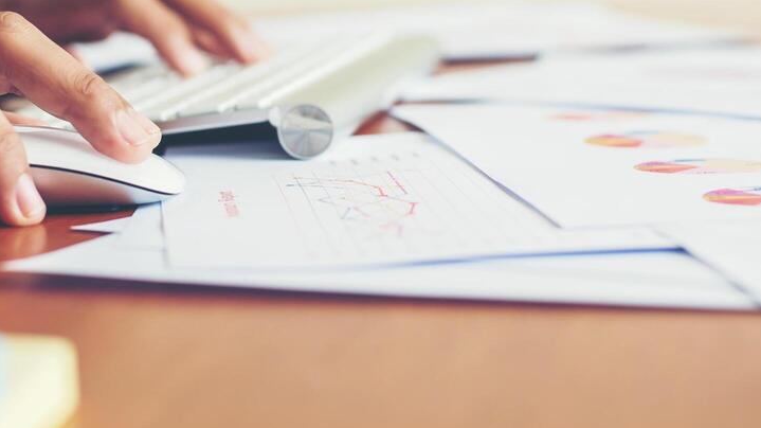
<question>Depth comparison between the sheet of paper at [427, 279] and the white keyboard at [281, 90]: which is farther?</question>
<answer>white keyboard</answer>
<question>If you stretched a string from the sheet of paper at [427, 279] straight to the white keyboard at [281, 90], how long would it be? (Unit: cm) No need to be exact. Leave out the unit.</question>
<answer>19</answer>
